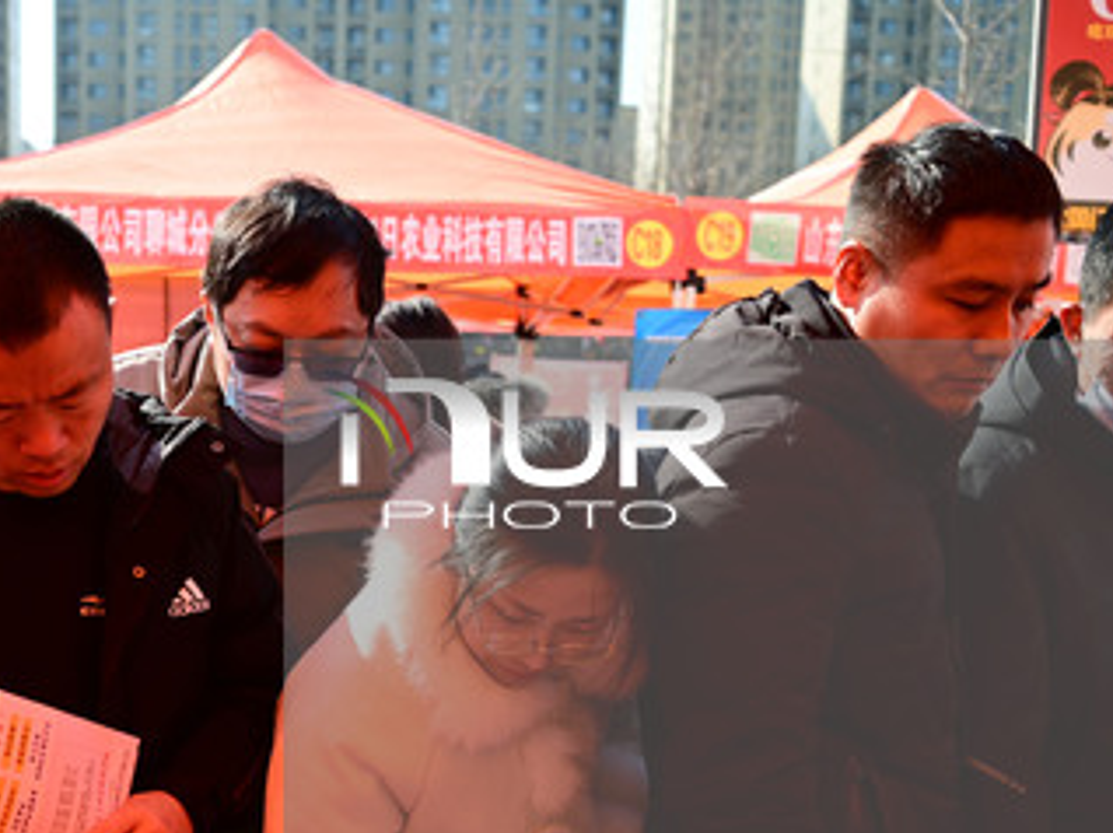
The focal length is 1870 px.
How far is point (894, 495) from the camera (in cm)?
162.6
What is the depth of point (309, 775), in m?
1.60
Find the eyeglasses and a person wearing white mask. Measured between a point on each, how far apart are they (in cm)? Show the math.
Eyeglasses: at (302, 355), depth ≈ 204.2 cm
Person wearing white mask: at (1086, 649), depth ≈ 179.0 cm
Difference across the image ≈ 81.8 cm
Depth difference = 204.2 − 179.0 = 25.2 cm
Distance = √(difference across the image² + depth difference²) = √(81.8² + 25.2²) = 85.6 cm
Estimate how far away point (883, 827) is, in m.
1.64
